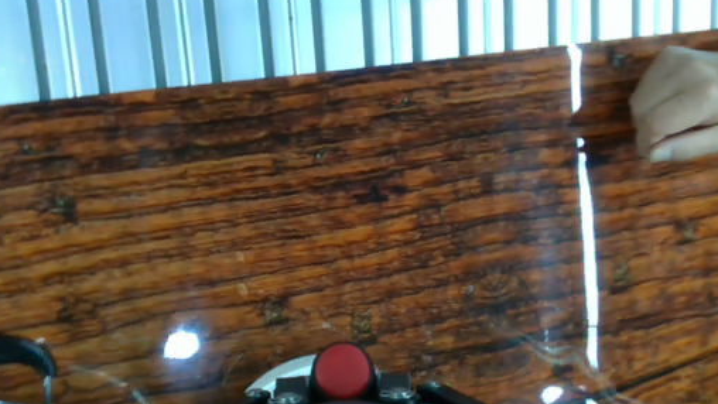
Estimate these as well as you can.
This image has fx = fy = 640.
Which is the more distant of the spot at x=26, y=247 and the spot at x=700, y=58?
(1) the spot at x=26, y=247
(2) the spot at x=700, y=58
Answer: (2)
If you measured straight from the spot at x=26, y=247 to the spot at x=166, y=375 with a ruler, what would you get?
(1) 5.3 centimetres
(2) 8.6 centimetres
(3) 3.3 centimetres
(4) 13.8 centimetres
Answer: (4)
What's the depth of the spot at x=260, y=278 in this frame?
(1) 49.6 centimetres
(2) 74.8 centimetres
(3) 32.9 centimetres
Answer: (1)
